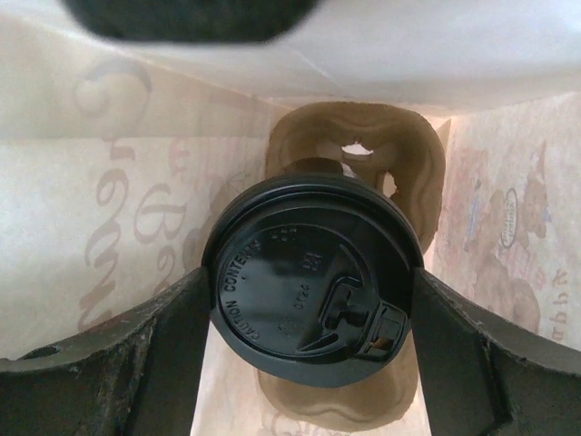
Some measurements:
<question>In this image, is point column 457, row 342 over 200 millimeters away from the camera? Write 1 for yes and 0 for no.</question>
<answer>0</answer>
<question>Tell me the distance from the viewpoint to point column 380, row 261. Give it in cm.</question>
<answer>~13.5 centimeters</answer>
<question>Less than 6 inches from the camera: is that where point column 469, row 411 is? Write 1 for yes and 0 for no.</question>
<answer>1</answer>
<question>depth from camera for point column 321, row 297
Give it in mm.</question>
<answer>~140 millimeters</answer>
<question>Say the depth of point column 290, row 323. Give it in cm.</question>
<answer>~14.3 centimeters</answer>
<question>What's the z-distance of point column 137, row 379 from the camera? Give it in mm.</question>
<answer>~84 millimeters</answer>
